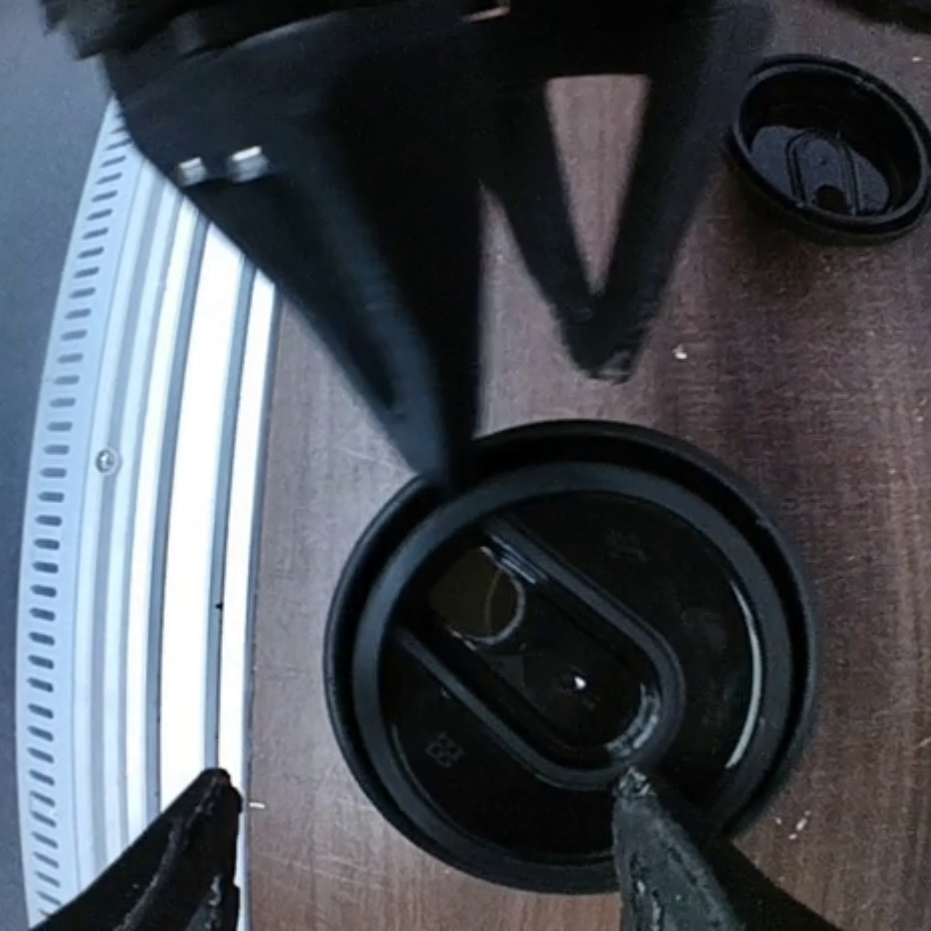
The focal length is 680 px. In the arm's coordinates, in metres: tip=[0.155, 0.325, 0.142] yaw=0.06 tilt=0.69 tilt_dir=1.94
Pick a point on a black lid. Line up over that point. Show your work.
Black lid: pixel (827, 141)
Going straight down, the gripper lands at: (457, 775)
Error right in the picture ≈ 0.137 m
Error up in the picture ≈ 0.195 m
Picture right, in the arm's axes = (cos(yaw), sin(yaw)) = (cos(0.06), sin(0.06)) = (0.998, 0.060)
Picture up, in the arm's axes = (-sin(yaw), cos(yaw)) = (-0.060, 0.998)
Move = error right × picture right + error up × picture up = 0.137 × (0.998, 0.060) + 0.195 × (-0.060, 0.998) = (0.125, 0.203) m
New position = tip + move = (0.155, 0.325) + (0.125, 0.203) = (0.280, 0.528) m
Distance to move = √(0.125² + 0.203²) = 0.238 m
Lined up already (within 0.02 m)? 0.238 ≥ 0.02, so no
